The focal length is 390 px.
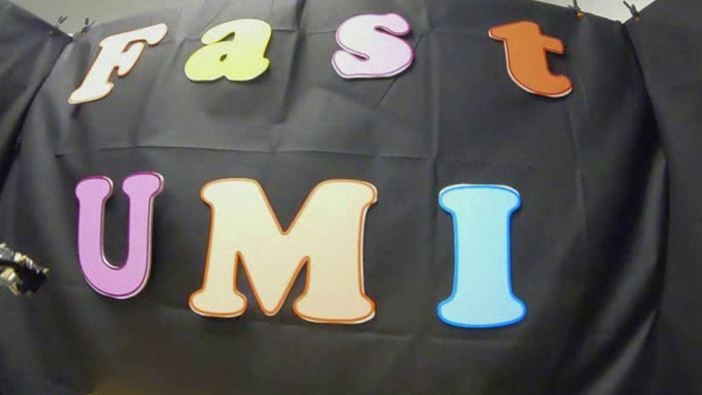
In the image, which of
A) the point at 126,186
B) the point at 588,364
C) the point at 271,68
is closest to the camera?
the point at 588,364

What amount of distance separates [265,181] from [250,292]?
26.1 cm

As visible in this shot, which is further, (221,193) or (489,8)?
(489,8)

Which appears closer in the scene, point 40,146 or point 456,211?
point 456,211

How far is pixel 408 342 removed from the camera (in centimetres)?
67.1

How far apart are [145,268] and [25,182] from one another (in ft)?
1.93

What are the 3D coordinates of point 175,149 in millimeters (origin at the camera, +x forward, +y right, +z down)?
(818, -405, -140)

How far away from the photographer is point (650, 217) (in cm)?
67.1

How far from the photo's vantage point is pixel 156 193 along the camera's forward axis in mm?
755

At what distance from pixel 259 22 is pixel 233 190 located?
585 mm

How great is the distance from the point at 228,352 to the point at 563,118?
37.18 inches

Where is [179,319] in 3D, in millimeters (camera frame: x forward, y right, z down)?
(699, -360, 277)

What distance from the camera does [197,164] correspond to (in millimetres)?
802

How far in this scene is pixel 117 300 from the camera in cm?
71.5

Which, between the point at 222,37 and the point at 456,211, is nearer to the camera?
the point at 456,211

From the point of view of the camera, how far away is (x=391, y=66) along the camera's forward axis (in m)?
0.88

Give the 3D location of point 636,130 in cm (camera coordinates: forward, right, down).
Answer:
(72.4, 68.3, -21.9)

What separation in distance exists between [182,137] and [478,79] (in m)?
0.71

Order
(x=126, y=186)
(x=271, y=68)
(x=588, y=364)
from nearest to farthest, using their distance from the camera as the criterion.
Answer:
(x=588, y=364), (x=126, y=186), (x=271, y=68)

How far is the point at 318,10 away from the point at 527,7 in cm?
59.8

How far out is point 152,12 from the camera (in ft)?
3.40

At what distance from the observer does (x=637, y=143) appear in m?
0.72

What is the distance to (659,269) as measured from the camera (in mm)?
635
